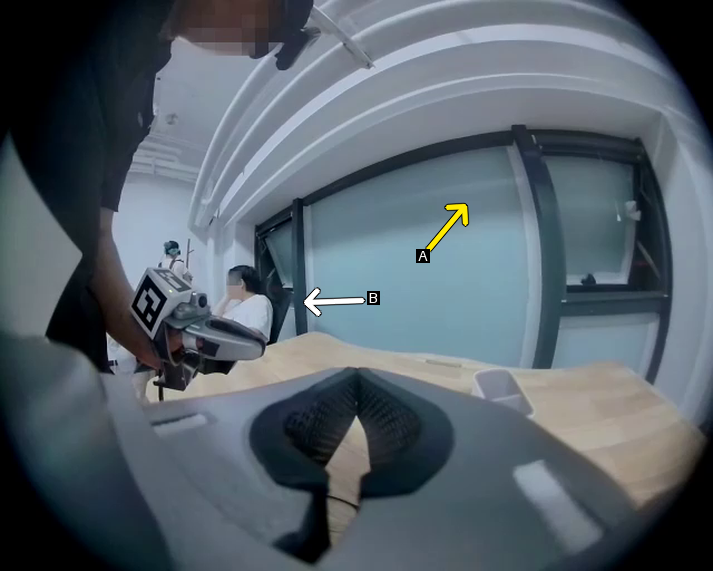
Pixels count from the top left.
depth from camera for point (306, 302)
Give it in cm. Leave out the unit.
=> 151.0
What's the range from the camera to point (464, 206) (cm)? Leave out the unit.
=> 77.9
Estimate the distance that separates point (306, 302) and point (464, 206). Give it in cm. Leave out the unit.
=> 140.7
